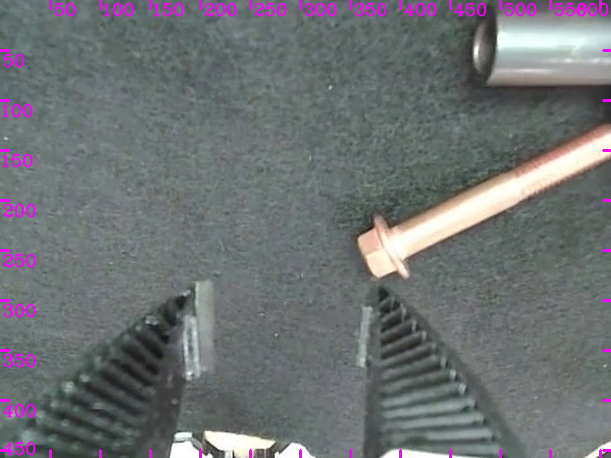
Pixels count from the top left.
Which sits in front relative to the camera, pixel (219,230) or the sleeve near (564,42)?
the sleeve near (564,42)
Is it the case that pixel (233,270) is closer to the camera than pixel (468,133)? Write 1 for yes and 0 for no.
0
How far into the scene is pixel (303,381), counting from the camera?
21.6 centimetres
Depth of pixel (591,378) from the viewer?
21.9 centimetres
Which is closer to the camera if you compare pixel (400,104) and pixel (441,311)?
pixel (400,104)
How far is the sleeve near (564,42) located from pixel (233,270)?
10.6 centimetres
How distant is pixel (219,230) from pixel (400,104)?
6.2 centimetres
